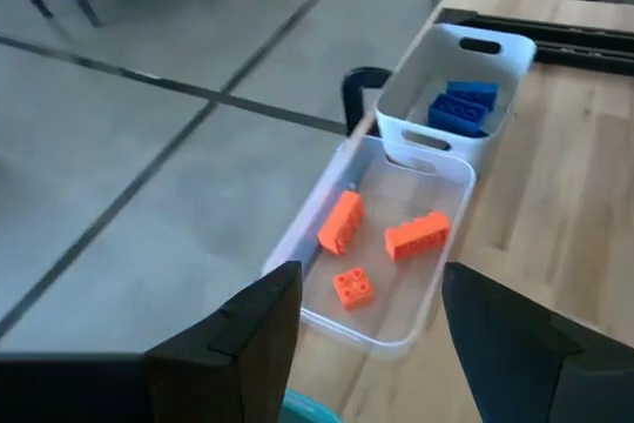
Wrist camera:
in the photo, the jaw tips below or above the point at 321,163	below
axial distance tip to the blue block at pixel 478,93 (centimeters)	41.5
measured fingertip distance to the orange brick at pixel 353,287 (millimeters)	263
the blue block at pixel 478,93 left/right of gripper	right
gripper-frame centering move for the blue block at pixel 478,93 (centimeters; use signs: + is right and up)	(16.1, 3.7)
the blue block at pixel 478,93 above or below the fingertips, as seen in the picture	above
